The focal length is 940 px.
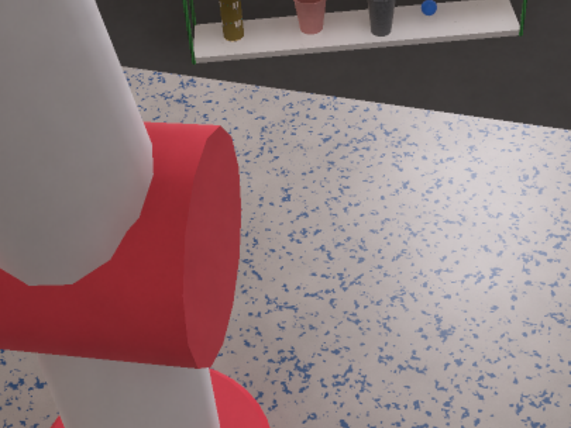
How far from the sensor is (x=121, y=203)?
0.298 meters

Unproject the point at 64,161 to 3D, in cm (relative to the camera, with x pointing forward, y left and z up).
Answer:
(26.4, 6.3, 1.5)

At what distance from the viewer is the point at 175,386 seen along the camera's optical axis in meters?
0.385

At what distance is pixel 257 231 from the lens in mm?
622

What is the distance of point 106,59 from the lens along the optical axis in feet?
0.871

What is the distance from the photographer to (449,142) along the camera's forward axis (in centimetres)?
67.6

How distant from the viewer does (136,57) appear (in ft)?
7.917

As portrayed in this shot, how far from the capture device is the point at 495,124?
2.254ft

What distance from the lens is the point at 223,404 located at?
481 mm

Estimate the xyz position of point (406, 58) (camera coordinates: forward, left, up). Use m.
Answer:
(2.327, -0.295, 0.380)

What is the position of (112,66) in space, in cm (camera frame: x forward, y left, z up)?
(27.3, 5.0, 4.3)

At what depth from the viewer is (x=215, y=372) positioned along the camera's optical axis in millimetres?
497
